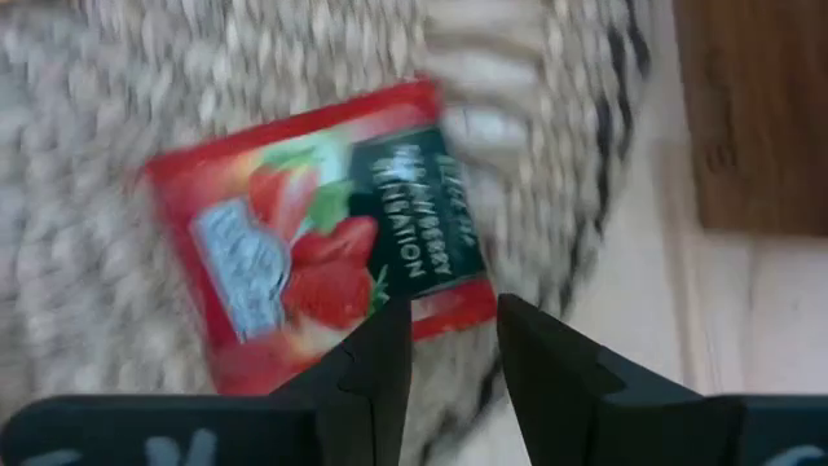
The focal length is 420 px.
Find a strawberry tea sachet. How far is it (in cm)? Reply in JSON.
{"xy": [315, 209], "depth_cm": 11.1}
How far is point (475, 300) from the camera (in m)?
0.116
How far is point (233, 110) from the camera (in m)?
0.113
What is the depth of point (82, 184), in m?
0.112
